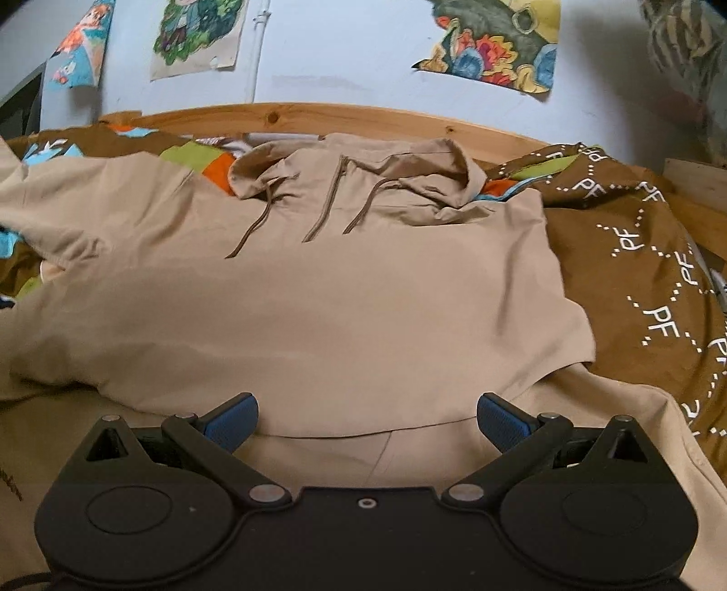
I'd like the distance from the camera to the surface at <530, 309>. Roughly is fine. 9 in.
Tell me the distance between the surface at <291, 207> and the beige hooded jacket seen at <318, 292>. Roughly is fine. Don't guess: give missing if it isn't shown. 6 in.
Which of the surface at <260, 457> and the surface at <101, 191> is at the greater distance from the camera? The surface at <101, 191>.
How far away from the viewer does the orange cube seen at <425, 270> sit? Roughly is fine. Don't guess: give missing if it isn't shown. missing
